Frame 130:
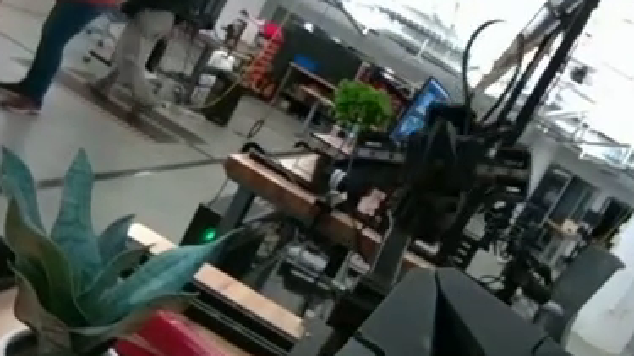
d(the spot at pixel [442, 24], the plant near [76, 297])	17.4 ft.
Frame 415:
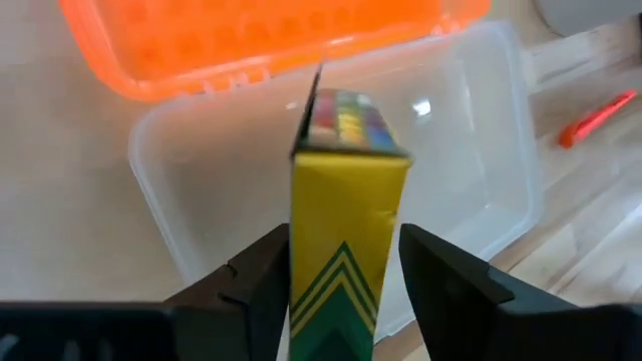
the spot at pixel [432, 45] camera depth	0.7 ft.
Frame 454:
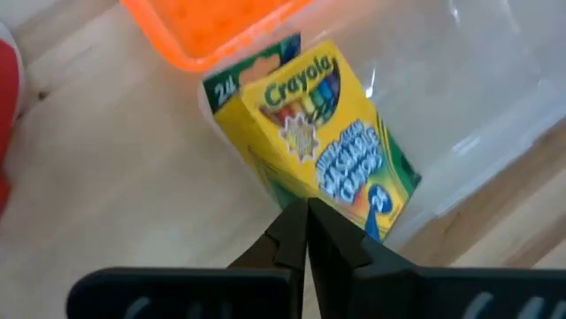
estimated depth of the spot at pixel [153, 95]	0.6 ft.
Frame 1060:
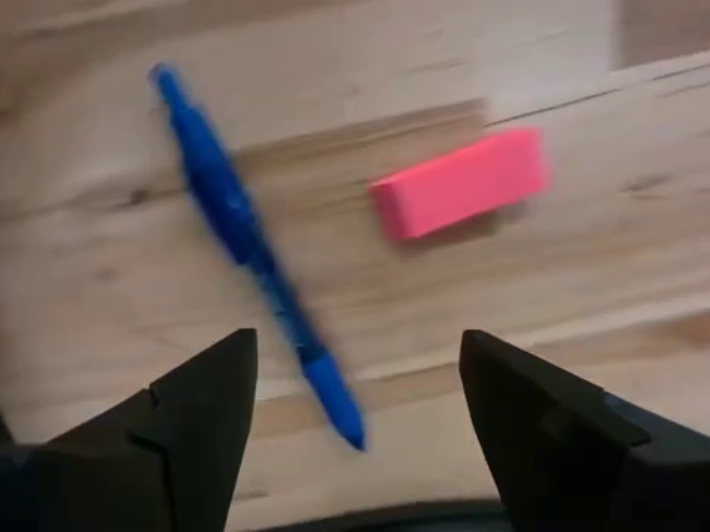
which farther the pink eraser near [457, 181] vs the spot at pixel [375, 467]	The spot at pixel [375, 467].
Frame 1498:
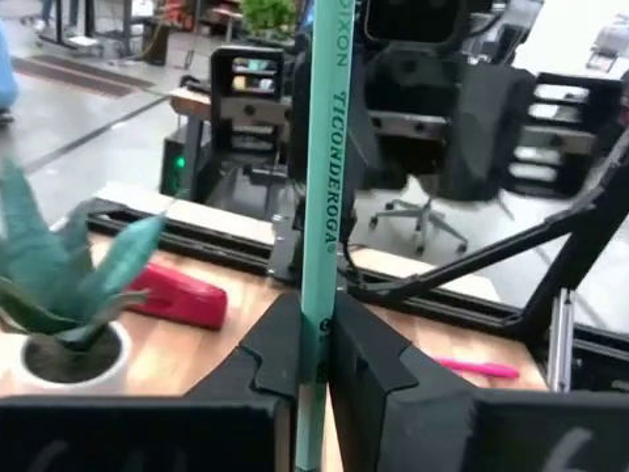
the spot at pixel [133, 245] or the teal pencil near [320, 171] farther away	The spot at pixel [133, 245].
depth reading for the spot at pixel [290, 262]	2.2 ft.
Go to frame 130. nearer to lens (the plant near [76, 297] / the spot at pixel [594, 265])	The plant near [76, 297].
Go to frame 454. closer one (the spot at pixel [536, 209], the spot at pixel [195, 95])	The spot at pixel [195, 95].
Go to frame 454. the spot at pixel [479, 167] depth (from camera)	0.7 ft.
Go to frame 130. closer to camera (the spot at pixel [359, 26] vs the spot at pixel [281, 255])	The spot at pixel [281, 255].
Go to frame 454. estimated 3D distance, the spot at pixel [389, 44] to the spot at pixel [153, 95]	0.5 ft.
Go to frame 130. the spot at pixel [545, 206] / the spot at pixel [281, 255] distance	10.9 ft.
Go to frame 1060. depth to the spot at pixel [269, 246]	0.5 ft.
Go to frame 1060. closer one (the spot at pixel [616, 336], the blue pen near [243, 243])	The blue pen near [243, 243].
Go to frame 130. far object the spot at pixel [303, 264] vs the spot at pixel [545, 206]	The spot at pixel [545, 206].
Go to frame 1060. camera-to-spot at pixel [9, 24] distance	0.4 ft.
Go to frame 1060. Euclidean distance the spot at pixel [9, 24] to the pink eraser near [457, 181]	0.5 ft.
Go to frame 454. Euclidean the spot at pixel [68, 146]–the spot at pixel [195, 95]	0.3 ft.
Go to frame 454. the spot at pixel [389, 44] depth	0.6 ft.
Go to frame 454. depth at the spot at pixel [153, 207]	0.6 ft.
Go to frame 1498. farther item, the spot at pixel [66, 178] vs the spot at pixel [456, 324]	The spot at pixel [66, 178].
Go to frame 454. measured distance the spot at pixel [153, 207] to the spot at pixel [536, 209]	0.9 ft.
